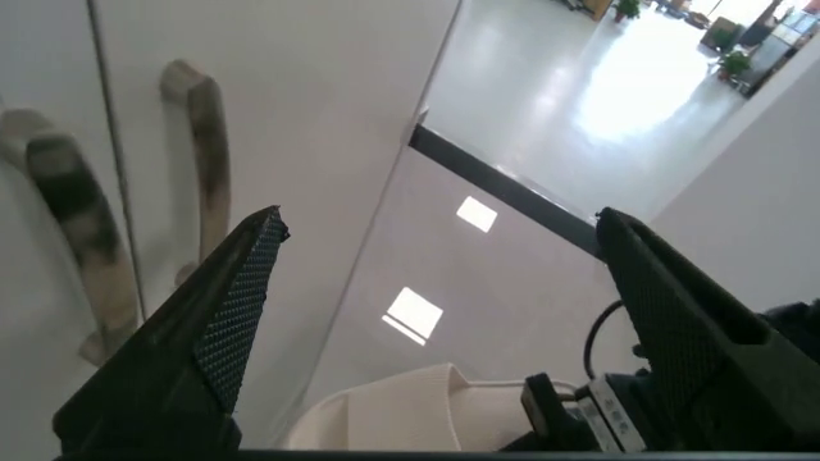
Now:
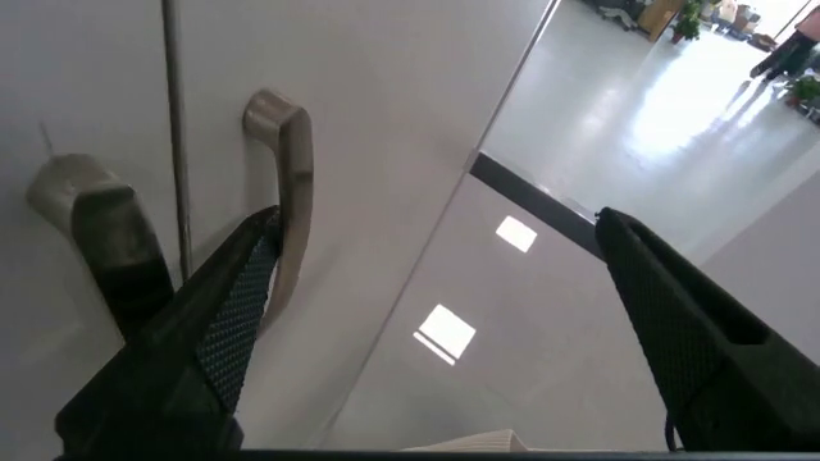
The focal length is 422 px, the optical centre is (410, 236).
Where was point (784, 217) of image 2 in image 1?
[713, 182]
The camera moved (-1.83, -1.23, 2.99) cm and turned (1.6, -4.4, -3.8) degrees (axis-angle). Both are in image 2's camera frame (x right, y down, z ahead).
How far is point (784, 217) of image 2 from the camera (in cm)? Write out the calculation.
Same point in image 1: (713, 182)
Lens distortion: small
Corrected for the turn = (713, 182) rotated by (-1.6, 4.4, 3.8) degrees = (767, 213)
Shift in x = 767 − 784 = -17 px
Pixels from centre = 767 − 410 = 357 px
Depth = (focal length × move right − pixels from centre × move ahead) / shift = (422 × (-1.83) − 357 × 2.99) / (-17) = (-772.26 − 1067.43) / (-17) = -1839.69 / (-17) = 108.2 cm
